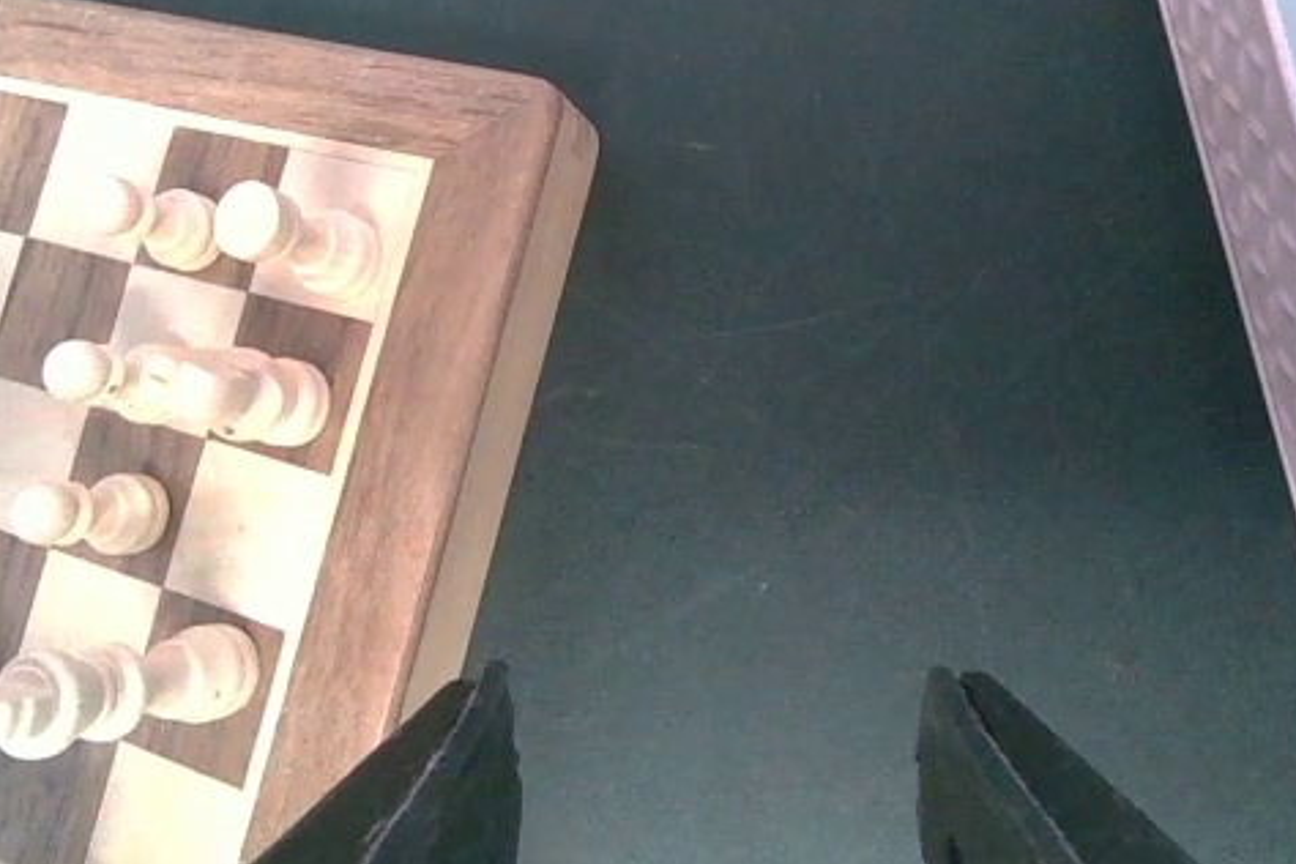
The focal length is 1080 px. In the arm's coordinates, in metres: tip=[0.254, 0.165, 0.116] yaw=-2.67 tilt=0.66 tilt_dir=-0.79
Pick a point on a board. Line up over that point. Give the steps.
Board: pixel (343, 545)
Where the gripper would land: (850, 639)
Error right in the image: about -0.092 m
Error up in the image: about 0.018 m
Image right, in the arm's axes = (cos(yaw), sin(yaw)) = (cos(-2.67), sin(-2.67)) = (-0.891, -0.454)
Image up, in the arm's axes = (-sin(yaw), cos(yaw)) = (0.454, -0.891)
Move = error right * image right + error up * image up = -0.092 * (-0.891, -0.454) + 0.018 * (0.454, -0.891) = (0.090, 0.026) m
New position = tip + move = (0.254, 0.165) + (0.090, 0.026) = (0.344, 0.191) m
Distance to move = sqrt(0.090^2 + 0.026^2) = 0.094 m
Already lined up (within 0.02 m)? 0.094 >= 0.02, so no
